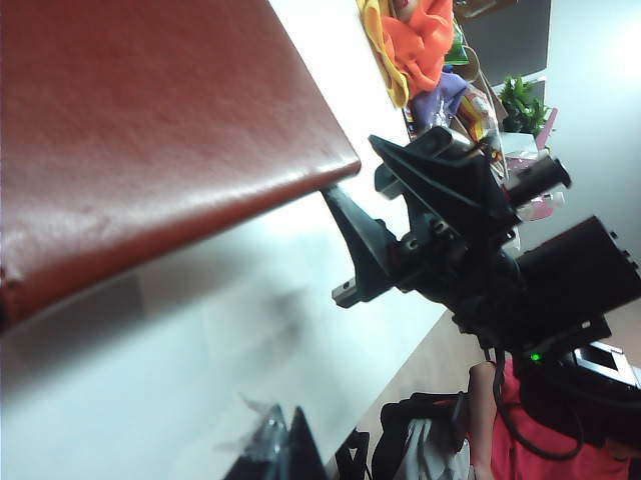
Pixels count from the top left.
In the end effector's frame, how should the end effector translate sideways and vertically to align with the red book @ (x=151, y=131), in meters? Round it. left: 0.05 m / up: 0.04 m
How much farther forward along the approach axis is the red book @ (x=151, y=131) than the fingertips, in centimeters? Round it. 9 cm
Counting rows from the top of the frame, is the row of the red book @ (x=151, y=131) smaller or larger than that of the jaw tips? smaller
